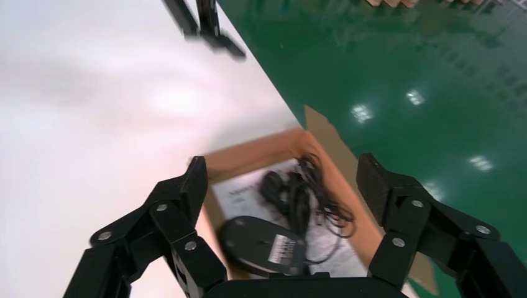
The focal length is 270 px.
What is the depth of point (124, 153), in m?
0.34
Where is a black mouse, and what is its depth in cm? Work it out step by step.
Location: (264, 248)
Edge pixels: (219, 230), (305, 265)
Span in the image = √((305 - 219)² + (265 - 230)²) = 93 px
Actual span ≈ 10.3 cm
Distance from the camera = focal length · actual span / span in the image = 270 · 10.3 / 93 = 29.9 cm
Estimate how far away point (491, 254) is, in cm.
8.3
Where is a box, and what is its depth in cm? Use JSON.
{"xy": [248, 155], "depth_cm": 36.9}
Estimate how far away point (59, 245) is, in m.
0.27
